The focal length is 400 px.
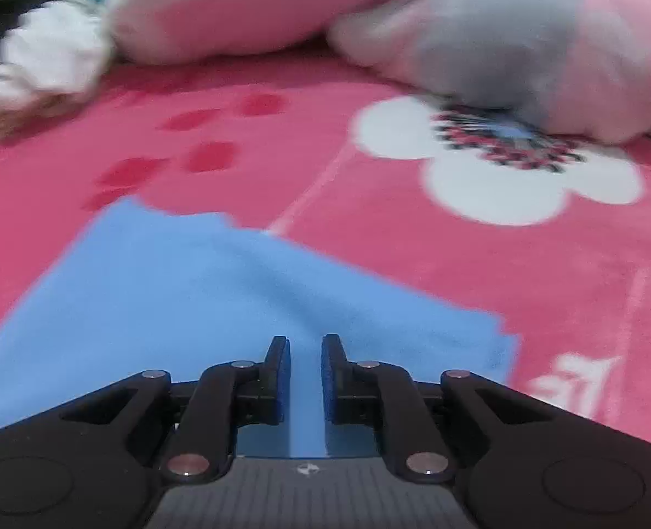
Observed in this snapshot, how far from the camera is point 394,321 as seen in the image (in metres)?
0.169

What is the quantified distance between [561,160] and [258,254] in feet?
0.772

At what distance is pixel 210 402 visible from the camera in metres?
0.077

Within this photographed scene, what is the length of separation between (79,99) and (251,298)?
1.377ft

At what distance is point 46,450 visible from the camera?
0.053m

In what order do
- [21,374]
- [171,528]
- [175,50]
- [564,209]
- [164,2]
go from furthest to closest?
[175,50] → [164,2] → [564,209] → [21,374] → [171,528]

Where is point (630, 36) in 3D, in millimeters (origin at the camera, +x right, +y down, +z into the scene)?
(229, -165, 208)

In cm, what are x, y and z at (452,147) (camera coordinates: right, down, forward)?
(9.6, -8.7, 29.2)

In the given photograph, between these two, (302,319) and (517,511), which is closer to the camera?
(517,511)

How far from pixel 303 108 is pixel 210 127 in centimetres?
8.7

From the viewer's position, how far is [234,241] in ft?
0.688

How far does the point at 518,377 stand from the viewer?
15.9 cm

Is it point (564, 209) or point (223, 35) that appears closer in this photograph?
point (564, 209)

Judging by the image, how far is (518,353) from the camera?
0.168 meters

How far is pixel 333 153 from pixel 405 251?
118 mm

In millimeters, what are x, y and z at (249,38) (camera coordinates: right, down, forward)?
(-81, -245, 396)

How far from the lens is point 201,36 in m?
0.394

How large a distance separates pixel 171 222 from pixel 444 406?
190mm

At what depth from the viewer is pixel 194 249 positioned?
210mm

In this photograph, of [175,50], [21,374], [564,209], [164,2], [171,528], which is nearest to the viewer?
[171,528]

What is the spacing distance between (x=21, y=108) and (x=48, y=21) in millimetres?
128

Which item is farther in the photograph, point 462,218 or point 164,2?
point 164,2

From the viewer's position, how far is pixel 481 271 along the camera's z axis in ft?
0.674
